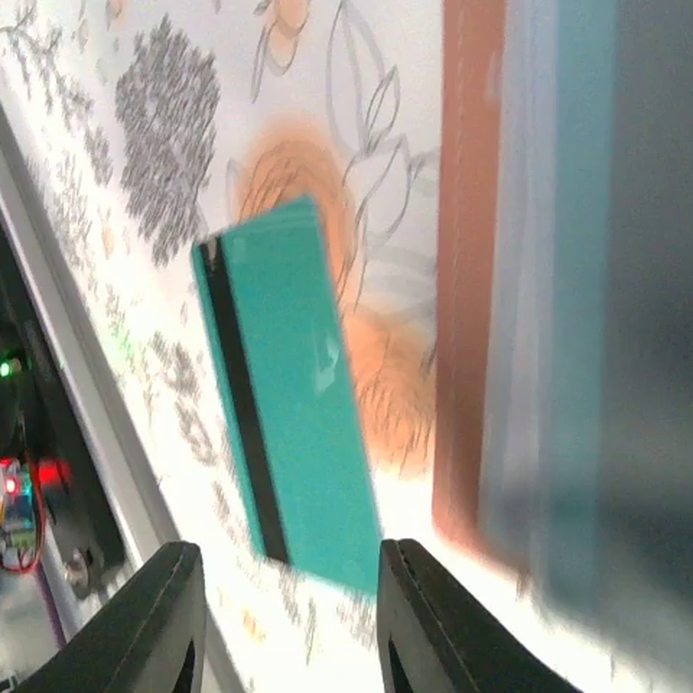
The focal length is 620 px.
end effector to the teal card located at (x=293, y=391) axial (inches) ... 2.0
